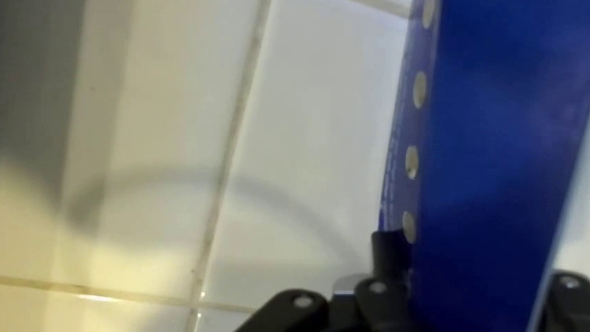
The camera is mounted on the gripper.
> camera distance: the spot at (337, 254) less than the spot at (350, 5)?
[A] No
[B] Yes
A
> Assess if the spot at (151, 283) is at a larger distance from the camera than the spot at (77, 18).
[A] Yes
[B] No
A
> depth of the spot at (395, 13)
[A] 25.5 centimetres
[B] 15.2 centimetres
B
